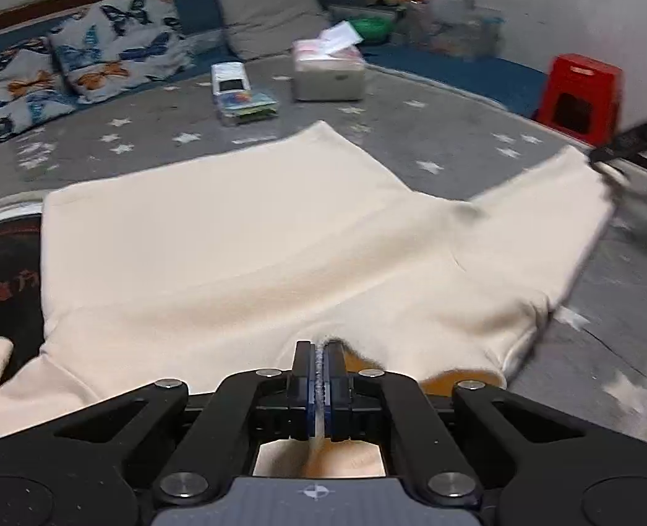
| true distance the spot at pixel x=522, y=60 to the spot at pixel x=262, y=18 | 133cm. |
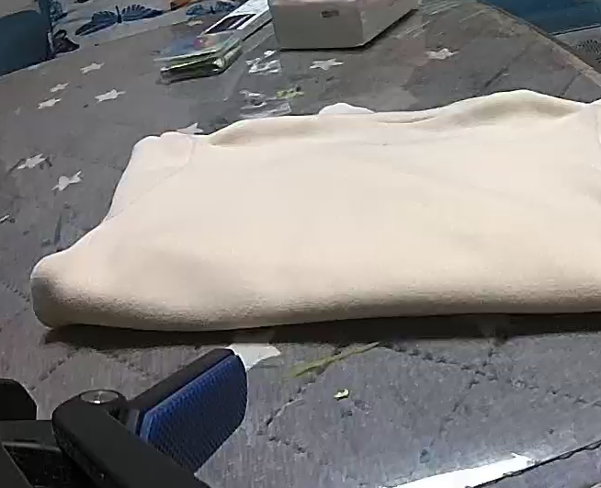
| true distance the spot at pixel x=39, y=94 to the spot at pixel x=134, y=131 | 22cm. |
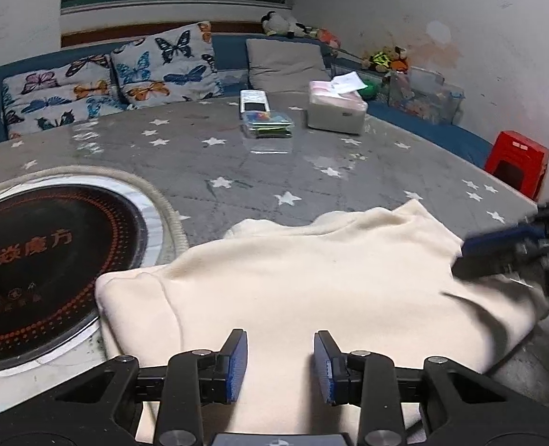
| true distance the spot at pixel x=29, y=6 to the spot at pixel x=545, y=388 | 233cm. |
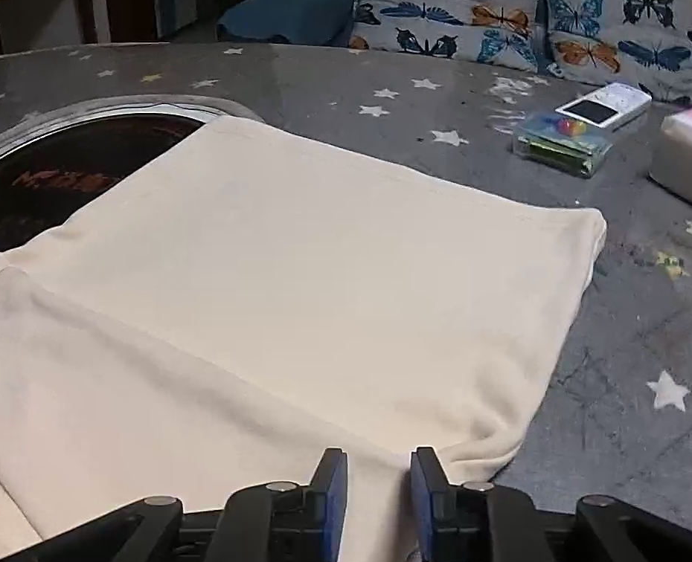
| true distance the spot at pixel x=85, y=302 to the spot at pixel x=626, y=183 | 35cm. |
